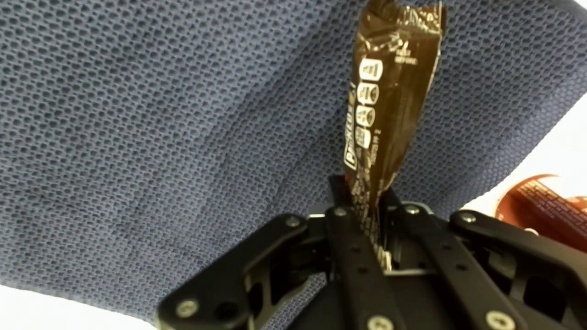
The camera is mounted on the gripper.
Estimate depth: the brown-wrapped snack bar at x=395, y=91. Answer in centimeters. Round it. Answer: 11
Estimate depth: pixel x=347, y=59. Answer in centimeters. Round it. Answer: 18
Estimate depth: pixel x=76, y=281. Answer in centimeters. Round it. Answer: 24
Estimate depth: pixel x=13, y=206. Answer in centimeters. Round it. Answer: 21
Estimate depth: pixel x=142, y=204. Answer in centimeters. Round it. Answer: 22
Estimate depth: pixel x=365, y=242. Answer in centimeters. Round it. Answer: 10
